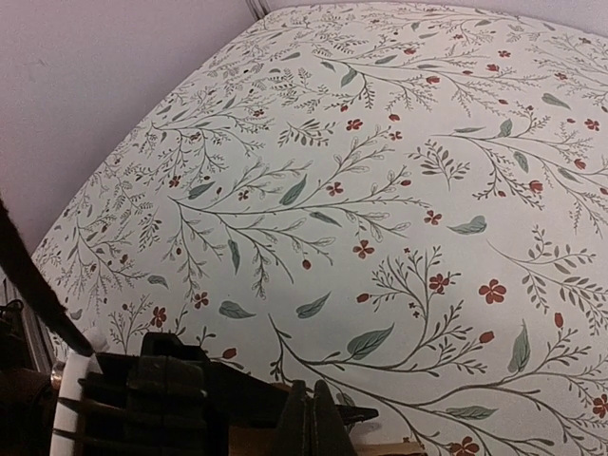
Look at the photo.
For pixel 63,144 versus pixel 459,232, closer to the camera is pixel 459,232.
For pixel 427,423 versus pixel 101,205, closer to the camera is pixel 427,423.
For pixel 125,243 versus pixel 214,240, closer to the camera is pixel 214,240.
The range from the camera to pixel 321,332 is 20 centimetres.
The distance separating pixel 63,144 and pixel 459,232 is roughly 59 centimetres.
